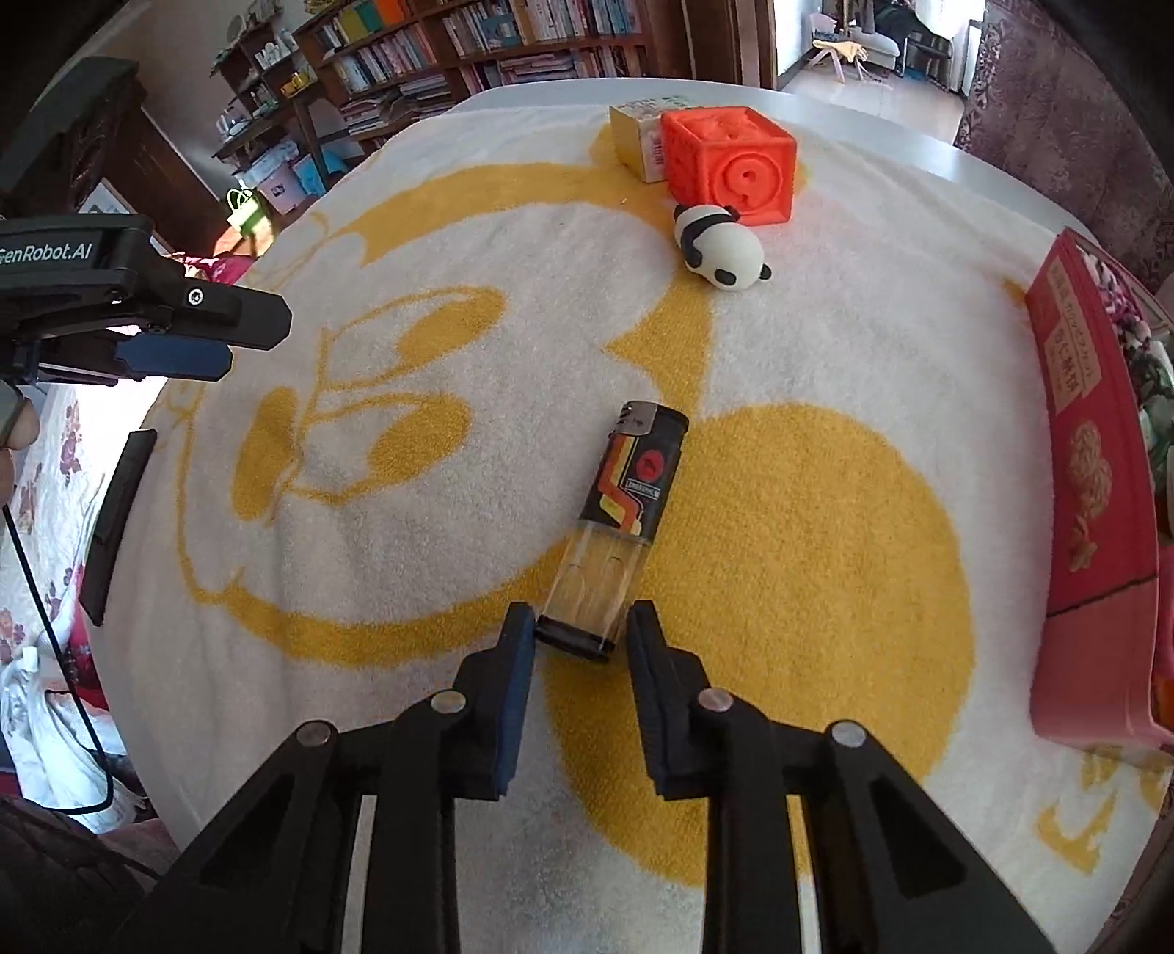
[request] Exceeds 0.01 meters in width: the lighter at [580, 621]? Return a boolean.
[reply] True
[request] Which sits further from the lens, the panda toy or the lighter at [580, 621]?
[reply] The panda toy sits farther back.
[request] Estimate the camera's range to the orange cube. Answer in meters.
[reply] Approximately 0.151 meters.
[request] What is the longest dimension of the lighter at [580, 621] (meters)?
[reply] About 0.078 meters.
